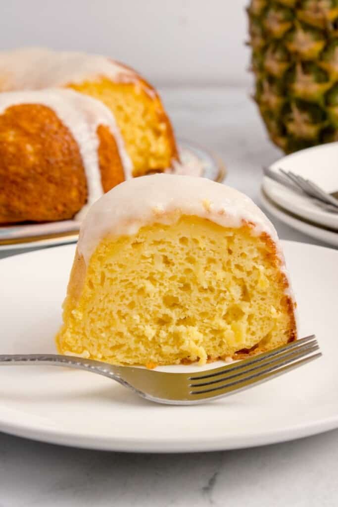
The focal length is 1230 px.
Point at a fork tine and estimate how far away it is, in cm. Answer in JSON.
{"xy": [252, 380], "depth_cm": 42.4}
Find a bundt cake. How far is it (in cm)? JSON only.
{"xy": [175, 276], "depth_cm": 46.4}
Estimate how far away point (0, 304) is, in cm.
49.2
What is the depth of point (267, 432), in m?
0.389
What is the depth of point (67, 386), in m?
0.433
